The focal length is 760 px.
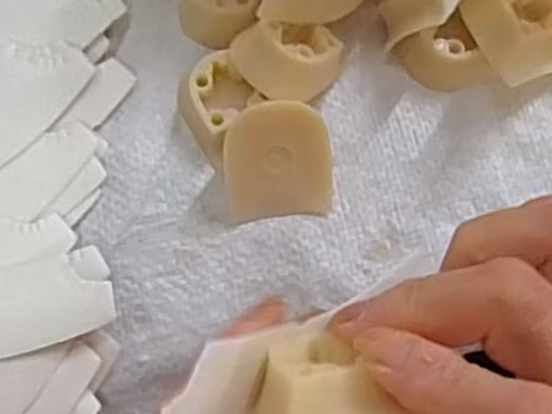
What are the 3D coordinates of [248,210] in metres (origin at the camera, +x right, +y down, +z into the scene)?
(-0.010, 0.001, 0.285)

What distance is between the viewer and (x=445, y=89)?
0.309 meters

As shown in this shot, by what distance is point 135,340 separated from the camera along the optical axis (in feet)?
0.914

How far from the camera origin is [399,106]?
1.011ft

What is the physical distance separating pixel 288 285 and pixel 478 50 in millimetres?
117

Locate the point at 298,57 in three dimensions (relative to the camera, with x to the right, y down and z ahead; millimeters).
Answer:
(8, -56, 281)

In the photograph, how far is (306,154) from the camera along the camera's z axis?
279mm

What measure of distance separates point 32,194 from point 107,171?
2.9 cm

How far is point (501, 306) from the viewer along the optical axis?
170mm

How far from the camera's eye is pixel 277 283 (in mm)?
287

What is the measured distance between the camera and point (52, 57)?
295mm

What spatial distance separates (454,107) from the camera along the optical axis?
307 mm

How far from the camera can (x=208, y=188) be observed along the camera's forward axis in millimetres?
296

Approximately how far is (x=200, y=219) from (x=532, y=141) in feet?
0.449

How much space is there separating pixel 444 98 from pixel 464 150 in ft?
0.075

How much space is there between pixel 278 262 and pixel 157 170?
0.193 feet

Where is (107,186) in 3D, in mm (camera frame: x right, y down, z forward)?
(-64, -8, 292)
